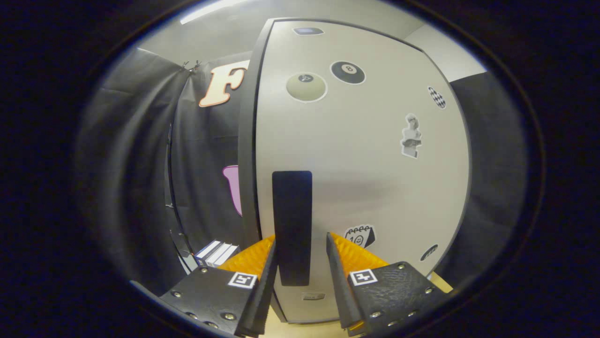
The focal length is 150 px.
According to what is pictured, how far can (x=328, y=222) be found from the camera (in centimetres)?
12.3

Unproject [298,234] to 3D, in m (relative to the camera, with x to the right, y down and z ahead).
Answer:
(-0.004, 0.049, 0.103)

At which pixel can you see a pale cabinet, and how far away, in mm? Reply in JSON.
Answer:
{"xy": [356, 169], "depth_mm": 120}

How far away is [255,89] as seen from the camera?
0.104m

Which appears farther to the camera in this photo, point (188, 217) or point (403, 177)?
point (188, 217)

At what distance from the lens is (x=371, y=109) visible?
0.116 m

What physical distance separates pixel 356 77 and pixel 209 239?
69.3cm

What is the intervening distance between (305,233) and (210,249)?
22.7 cm

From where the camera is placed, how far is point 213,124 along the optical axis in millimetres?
432

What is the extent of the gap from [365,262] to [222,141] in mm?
511

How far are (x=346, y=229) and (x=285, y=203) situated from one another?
0.065 meters

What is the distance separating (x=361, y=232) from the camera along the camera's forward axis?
0.415ft

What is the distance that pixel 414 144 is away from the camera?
0.396ft

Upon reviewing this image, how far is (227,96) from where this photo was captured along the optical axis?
416 millimetres

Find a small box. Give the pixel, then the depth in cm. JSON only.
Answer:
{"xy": [216, 253], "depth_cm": 20.7}

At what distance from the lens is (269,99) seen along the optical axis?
0.109 m

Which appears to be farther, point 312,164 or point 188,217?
point 188,217

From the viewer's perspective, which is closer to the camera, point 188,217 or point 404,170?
point 404,170

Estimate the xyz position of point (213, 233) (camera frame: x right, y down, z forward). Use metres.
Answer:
(-0.346, 0.255, 0.479)
